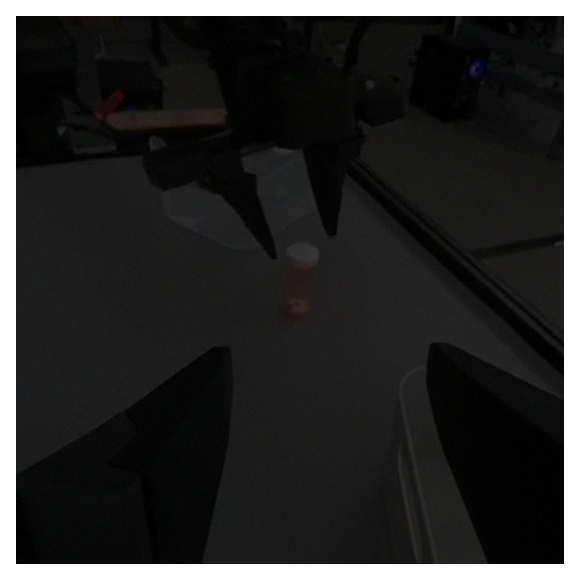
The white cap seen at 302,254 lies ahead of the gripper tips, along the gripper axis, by 0.281m.
